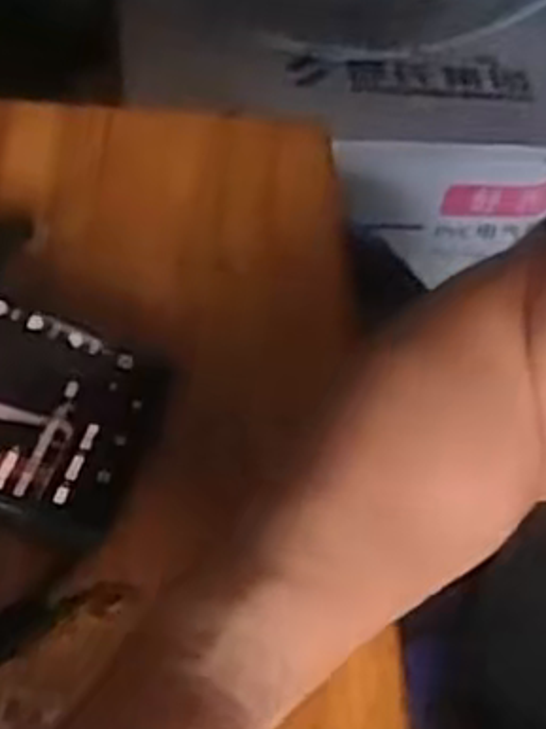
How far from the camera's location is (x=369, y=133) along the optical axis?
2.947 ft

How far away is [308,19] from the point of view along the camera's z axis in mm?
1050

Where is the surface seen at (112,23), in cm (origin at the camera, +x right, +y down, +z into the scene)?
(-13.8, -29.1, 107.8)

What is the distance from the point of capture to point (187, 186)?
489 millimetres

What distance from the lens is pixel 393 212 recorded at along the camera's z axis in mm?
960

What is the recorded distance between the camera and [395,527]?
32.2 centimetres

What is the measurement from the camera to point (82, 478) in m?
0.38

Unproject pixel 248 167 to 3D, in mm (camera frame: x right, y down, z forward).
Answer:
(-10, -78, 501)

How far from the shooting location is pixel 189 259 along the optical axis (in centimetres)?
47.3

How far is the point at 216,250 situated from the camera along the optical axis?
478mm

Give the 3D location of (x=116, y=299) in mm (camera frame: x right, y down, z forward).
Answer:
(-57, -23, 455)

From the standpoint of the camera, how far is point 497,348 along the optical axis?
1.167ft

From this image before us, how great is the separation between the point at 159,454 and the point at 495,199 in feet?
2.02

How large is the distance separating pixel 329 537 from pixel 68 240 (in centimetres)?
20.6

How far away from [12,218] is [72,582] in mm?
163

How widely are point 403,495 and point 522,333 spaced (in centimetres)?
6.4
